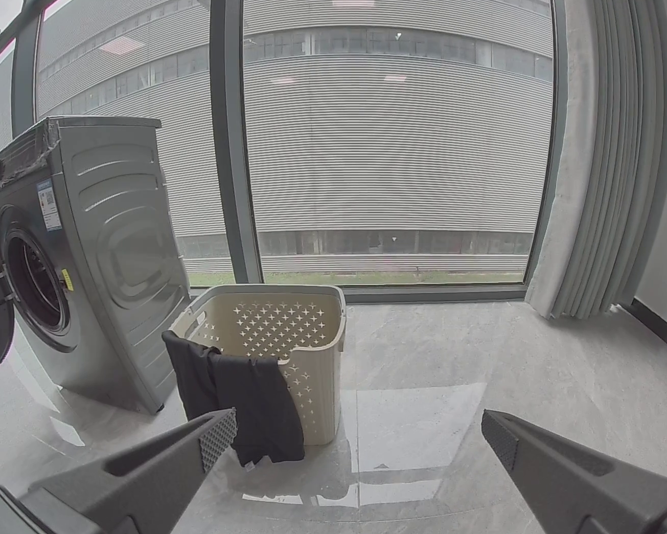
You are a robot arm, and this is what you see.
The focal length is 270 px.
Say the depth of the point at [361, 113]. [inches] about 40.0 in
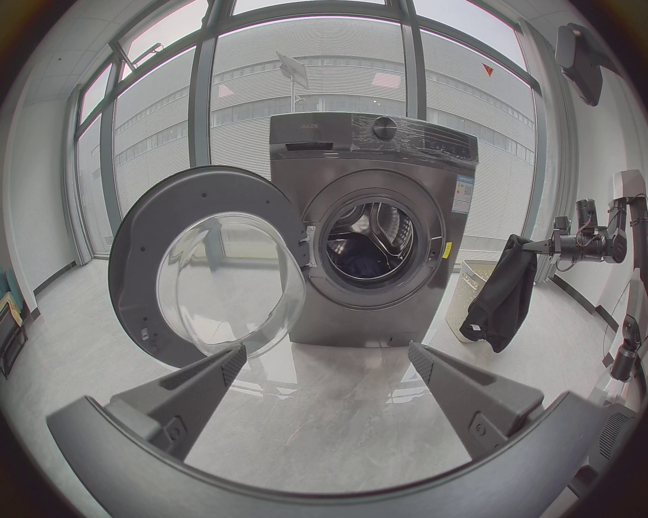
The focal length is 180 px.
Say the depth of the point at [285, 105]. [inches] about 35.9 in
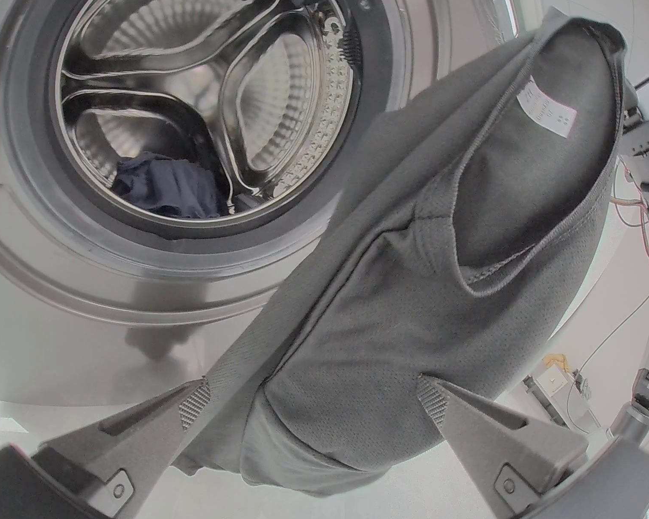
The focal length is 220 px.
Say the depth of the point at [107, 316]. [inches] about 5.8 in
